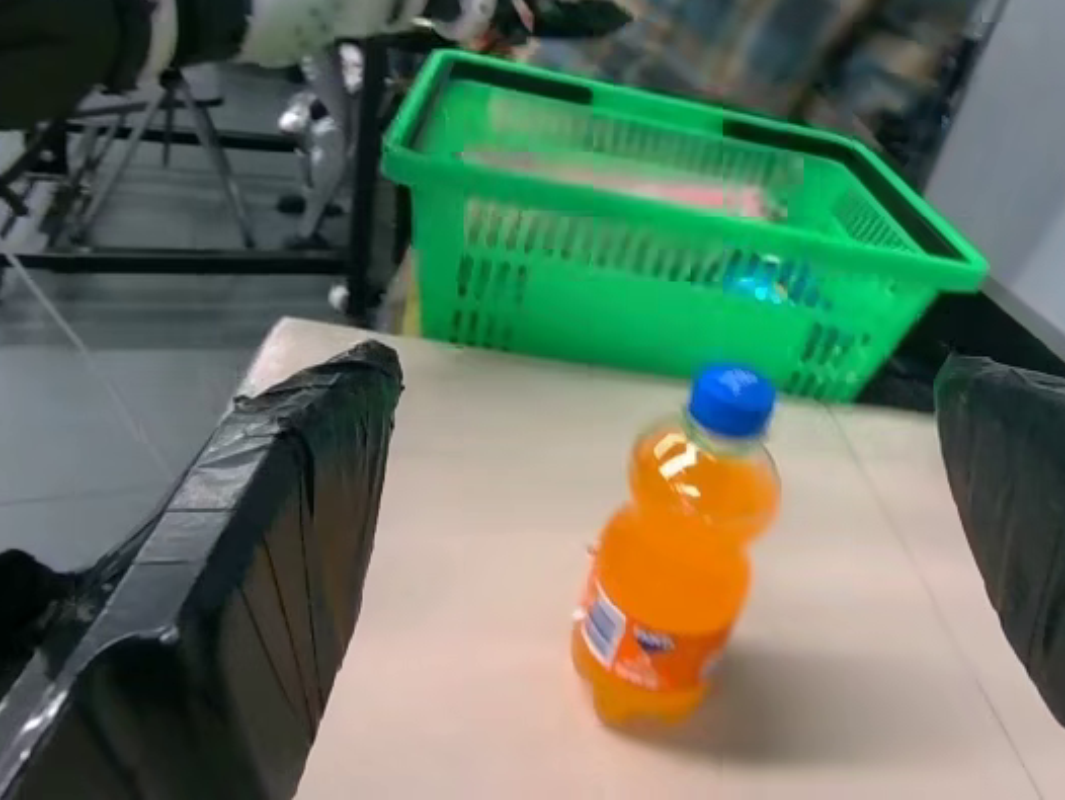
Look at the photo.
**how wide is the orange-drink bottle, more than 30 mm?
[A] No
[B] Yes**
B

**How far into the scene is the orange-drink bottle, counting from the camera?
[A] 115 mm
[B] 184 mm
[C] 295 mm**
C

